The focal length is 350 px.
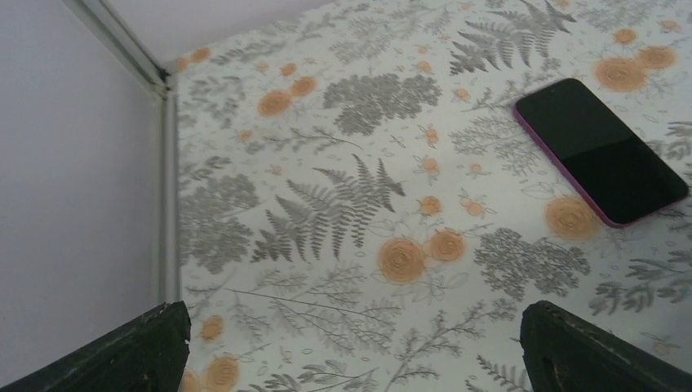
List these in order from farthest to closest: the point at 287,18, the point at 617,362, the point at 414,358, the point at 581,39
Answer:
the point at 287,18 → the point at 581,39 → the point at 414,358 → the point at 617,362

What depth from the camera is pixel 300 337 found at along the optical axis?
288mm

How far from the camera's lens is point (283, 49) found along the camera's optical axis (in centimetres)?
45.8

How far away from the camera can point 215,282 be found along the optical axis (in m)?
0.324

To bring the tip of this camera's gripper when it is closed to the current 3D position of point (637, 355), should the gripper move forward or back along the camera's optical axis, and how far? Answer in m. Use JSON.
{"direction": "back", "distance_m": 0.033}

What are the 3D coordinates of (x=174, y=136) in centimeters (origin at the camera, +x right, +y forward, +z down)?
(-21.2, 43.0, -7.1)

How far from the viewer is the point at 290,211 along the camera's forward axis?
0.344 meters

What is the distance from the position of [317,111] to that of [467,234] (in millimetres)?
210

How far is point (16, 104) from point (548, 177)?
0.457m

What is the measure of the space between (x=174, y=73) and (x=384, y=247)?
0.395 m

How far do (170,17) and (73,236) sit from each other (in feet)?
1.028

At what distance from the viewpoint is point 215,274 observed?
32.8cm

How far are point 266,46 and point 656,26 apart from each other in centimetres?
44.4

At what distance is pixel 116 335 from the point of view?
0.235 ft

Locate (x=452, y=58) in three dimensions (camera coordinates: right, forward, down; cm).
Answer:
(11.9, 39.8, -15.5)

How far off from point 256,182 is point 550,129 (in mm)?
289

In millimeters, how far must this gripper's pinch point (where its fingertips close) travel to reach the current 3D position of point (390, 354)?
199

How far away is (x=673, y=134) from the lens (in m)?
0.310

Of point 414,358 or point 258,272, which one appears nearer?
point 414,358

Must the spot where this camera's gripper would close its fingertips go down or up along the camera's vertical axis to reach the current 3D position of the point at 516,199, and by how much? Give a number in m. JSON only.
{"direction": "up", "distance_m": 0.030}

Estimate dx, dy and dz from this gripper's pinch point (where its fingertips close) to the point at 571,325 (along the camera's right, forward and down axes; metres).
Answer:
(0.046, -0.021, -0.007)

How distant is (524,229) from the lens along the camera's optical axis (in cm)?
29.6

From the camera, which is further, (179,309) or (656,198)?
(656,198)

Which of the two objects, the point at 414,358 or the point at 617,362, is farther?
the point at 414,358

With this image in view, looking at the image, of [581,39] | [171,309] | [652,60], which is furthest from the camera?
[581,39]

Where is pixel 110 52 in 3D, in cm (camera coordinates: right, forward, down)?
(-29.8, 44.0, -17.9)

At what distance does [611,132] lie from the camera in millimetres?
310
